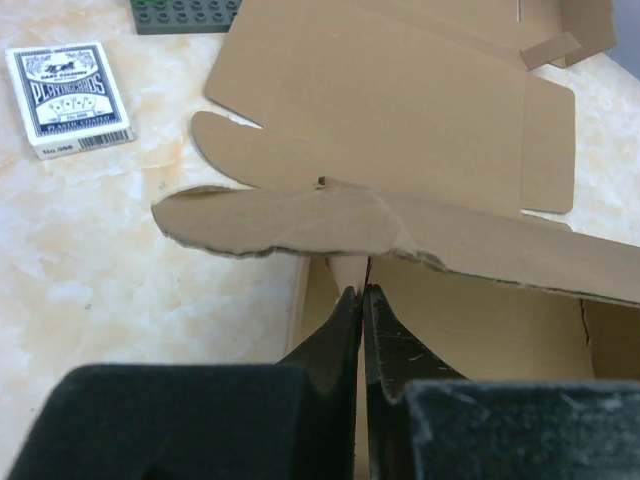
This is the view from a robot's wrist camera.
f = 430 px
- Of pixel column 614, row 107 and pixel column 79, row 189, which is a longer way from the camera? Tell me briefly.
- Pixel column 614, row 107 is the farther one.
- please estimate depth for pixel column 160, row 311
In centimetres, please. Tell me briefly.
- About 30 centimetres from the camera.
- What is the depth value of pixel column 90, row 180 in centimetres? Tell me briefly.
- It's 33 centimetres away.
- If I'm looking through this camera, how far away is pixel column 531, row 56 in centimetres? Tell me briefly.
- 49 centimetres.
- What depth does the camera see pixel column 152, row 322 at in centimetres? Tell me briefly.
- Maybe 30 centimetres.
- Check whether the distance from the camera to pixel column 20, row 278 exceeds 20 centimetres. True or false?
- True
- What's the 3D distance pixel column 152, row 322 to pixel column 20, row 278 in centimetres? Tell me briefly.
- Around 9 centimetres, point to point.
